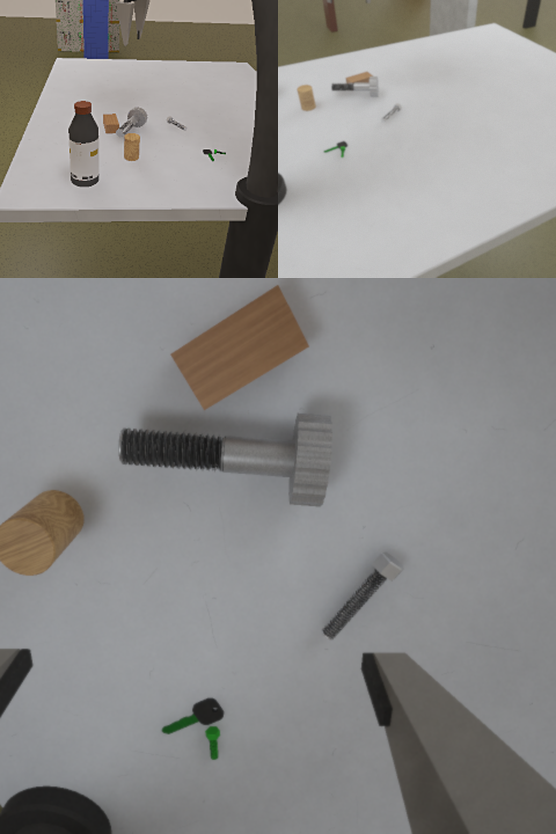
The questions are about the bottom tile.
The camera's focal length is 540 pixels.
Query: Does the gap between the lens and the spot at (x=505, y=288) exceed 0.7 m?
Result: No
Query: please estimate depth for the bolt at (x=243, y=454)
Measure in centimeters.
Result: 28.0 cm
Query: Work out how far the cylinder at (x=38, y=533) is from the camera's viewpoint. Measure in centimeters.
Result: 27.7 cm
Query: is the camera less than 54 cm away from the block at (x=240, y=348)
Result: Yes
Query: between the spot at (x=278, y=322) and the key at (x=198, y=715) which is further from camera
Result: The key at (x=198, y=715)
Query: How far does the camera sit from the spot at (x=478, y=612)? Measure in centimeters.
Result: 35.9 cm
